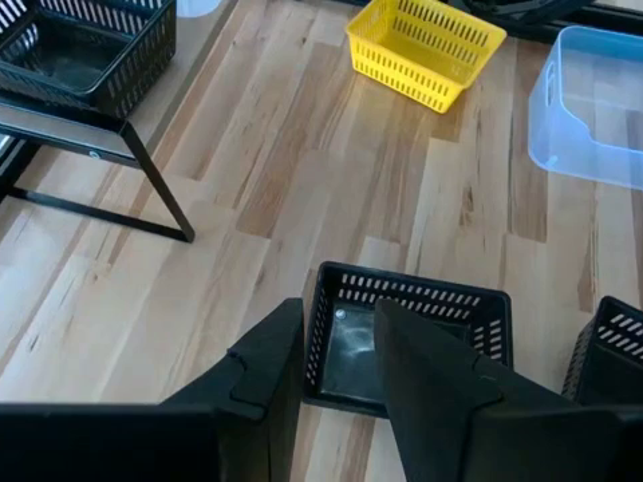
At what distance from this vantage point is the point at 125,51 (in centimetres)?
25.1

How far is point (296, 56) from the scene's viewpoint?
0.542 meters

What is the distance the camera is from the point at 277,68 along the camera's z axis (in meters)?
0.531

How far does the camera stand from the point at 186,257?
40.9cm

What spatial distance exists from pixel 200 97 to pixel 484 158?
1.086 ft

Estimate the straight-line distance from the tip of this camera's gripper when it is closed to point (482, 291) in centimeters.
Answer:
27.3

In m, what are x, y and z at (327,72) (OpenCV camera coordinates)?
(0.007, -0.205, 0.531)

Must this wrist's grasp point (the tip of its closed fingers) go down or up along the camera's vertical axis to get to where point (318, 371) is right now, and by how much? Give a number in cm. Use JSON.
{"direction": "down", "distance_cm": 9.1}

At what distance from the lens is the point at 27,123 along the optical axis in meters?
0.286

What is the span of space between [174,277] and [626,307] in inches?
15.16

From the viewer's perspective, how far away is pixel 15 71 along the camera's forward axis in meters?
0.232

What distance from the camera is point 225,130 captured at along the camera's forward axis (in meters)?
0.483

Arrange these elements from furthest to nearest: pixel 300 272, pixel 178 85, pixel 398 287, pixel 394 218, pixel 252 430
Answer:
1. pixel 394 218
2. pixel 300 272
3. pixel 398 287
4. pixel 178 85
5. pixel 252 430

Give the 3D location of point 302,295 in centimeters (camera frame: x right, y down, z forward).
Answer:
(-1.8, 5.0, 39.9)

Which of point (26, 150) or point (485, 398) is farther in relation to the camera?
point (26, 150)

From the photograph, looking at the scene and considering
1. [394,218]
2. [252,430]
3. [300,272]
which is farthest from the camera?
[394,218]

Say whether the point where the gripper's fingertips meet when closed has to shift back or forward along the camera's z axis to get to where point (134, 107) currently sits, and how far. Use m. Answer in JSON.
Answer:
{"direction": "forward", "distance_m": 0.180}

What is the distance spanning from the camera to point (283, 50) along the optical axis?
0.546 m

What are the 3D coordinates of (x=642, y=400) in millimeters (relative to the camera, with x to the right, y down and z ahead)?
(271, 136, 372)

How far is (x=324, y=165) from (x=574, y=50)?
1.093 feet

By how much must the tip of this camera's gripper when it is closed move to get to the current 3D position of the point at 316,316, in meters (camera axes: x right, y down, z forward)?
(-0.011, 0.041, 0.242)

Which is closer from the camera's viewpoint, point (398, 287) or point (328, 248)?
point (398, 287)

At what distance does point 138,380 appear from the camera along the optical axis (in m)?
0.356

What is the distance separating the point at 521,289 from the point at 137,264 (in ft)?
1.192

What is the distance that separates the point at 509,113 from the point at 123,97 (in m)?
0.429

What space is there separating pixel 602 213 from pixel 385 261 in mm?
239
